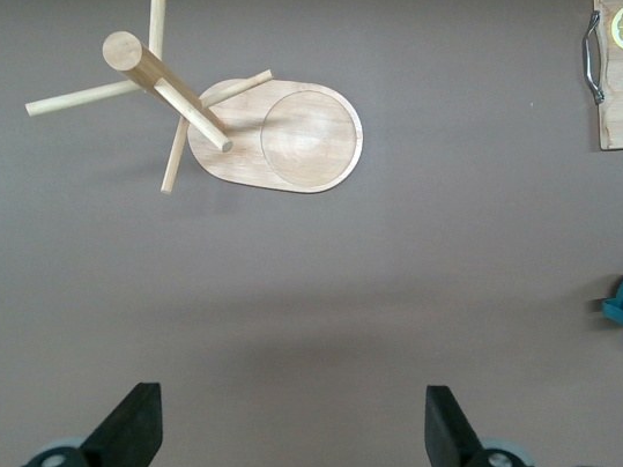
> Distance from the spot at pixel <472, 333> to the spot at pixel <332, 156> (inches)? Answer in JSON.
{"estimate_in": 11.7}
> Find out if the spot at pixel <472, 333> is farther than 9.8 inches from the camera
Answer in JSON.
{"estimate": true}
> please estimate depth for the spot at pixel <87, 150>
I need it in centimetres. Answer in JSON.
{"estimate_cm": 56.5}
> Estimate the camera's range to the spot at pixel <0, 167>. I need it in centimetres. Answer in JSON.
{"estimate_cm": 56.5}
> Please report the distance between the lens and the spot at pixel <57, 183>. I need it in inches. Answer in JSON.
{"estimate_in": 22.4}
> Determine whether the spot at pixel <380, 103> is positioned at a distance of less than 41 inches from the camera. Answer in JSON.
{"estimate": true}
